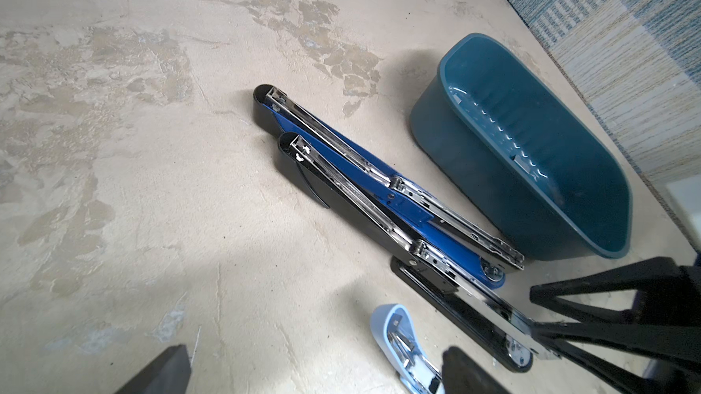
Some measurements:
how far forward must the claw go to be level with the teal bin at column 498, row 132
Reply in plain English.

In the pointing direction, the distance still to close between the jaws and the teal bin is 30.5 cm.

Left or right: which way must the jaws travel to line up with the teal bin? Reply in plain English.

To line up with the teal bin, the gripper must shift right.

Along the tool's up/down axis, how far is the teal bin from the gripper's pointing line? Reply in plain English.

To bring the jaws onto the teal bin vertically in the wrist view, the gripper should travel 1.4 cm up.

